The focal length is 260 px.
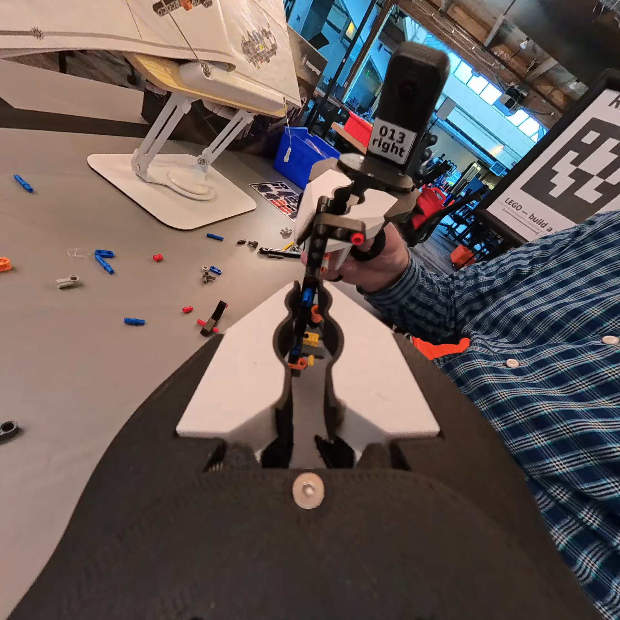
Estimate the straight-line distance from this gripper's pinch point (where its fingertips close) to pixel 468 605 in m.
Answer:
0.130

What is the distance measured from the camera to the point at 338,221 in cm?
12.6

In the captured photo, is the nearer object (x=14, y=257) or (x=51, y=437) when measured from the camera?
(x=51, y=437)

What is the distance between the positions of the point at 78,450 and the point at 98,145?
43.4 cm

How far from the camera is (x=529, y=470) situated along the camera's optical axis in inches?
8.65

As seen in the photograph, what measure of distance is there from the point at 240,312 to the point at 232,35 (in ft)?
1.106

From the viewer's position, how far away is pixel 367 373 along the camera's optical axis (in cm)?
7.9

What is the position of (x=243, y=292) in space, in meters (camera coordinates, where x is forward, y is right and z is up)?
(0.347, -0.089, 0.023)

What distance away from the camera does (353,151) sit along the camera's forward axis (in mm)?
1820

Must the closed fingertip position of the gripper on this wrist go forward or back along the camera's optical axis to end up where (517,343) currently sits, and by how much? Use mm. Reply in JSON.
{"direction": "forward", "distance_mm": 162}

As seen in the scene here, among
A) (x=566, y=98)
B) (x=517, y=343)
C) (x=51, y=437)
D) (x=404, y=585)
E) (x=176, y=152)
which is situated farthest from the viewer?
(x=566, y=98)

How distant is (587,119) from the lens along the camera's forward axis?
20.39 inches

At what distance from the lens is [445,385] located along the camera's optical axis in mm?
75

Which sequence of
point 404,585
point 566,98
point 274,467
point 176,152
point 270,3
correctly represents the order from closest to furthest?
point 404,585
point 274,467
point 270,3
point 176,152
point 566,98

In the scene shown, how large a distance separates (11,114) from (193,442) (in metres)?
0.534

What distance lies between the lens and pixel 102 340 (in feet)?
0.725

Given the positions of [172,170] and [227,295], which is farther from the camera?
[172,170]

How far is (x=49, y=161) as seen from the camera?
1.046 ft

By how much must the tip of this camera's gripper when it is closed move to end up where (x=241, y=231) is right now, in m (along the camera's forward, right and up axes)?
(0.288, -0.117, 0.118)

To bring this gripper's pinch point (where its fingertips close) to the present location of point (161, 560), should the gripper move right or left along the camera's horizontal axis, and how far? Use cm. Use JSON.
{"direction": "left", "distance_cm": 2.4}

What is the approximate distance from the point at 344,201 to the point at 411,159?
0.091m

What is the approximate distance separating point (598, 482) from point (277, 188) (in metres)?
0.688

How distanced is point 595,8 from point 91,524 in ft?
16.308

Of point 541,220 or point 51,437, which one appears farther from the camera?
point 541,220

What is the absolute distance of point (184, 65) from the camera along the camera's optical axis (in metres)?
0.256

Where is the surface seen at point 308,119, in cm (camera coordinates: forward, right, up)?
(397.5, -2.2, 291.4)

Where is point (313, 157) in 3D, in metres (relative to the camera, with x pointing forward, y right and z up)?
(0.676, 0.009, 0.396)
